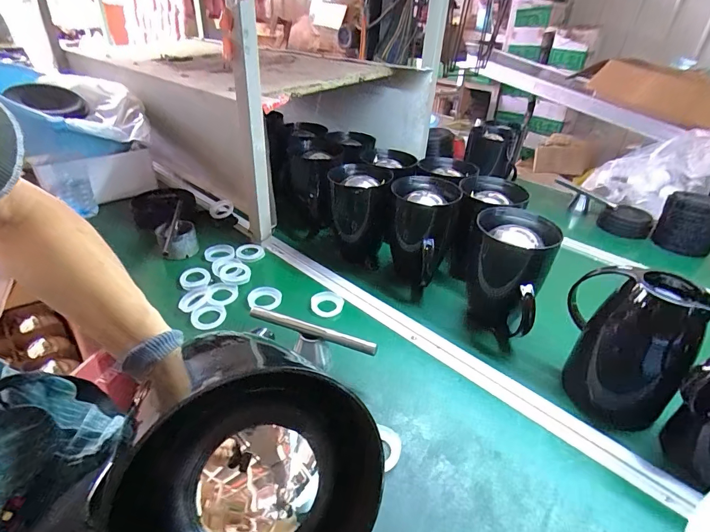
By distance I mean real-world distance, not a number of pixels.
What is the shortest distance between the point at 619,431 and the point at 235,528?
0.557 m

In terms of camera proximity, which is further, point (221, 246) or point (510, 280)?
point (221, 246)

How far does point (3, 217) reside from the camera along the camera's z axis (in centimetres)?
34.0

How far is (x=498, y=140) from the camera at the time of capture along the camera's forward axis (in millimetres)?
1085

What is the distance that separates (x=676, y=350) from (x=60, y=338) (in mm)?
1233

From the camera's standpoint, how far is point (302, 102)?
134.0 centimetres

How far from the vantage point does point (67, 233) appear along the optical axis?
1.176ft

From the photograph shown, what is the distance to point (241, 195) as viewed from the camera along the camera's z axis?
91.2cm

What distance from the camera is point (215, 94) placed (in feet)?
2.745

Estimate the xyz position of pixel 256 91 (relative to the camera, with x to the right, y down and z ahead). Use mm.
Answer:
(-175, -310, 698)

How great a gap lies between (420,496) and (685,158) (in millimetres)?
1787

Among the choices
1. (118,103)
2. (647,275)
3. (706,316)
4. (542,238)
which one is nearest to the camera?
(706,316)

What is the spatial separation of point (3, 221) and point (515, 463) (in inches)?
23.35

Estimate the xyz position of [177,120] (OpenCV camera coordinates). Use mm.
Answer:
(-483, -396, 1067)

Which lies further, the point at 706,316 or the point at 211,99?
the point at 211,99

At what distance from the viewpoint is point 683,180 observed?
154.4cm

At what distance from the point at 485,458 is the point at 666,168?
65.81 inches

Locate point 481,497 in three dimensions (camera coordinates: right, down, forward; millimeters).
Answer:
(144, 265, 448)

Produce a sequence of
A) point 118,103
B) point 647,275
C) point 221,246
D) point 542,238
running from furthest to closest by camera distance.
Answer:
1. point 118,103
2. point 221,246
3. point 542,238
4. point 647,275

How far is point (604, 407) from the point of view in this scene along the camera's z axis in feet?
1.826

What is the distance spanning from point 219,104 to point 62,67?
100.8cm

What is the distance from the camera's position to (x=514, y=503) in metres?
0.444

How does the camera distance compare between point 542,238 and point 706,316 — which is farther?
point 542,238
